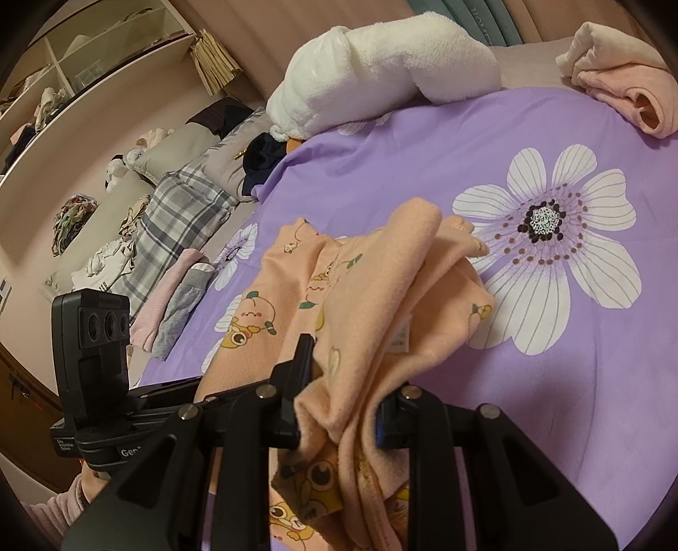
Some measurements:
Query: Taking 16 centimeters as the threshold, is the spot at (367, 487) beyond it from the camera? True or false?
Result: False
Query: Taking 200 centimeters as the threshold, is the spot at (233, 79) beyond it from the camera? True or false?
Result: False
Query: Taking 4 centimeters as the threshold, is the spot at (353, 421) beyond it from the camera? True or false?
Result: True
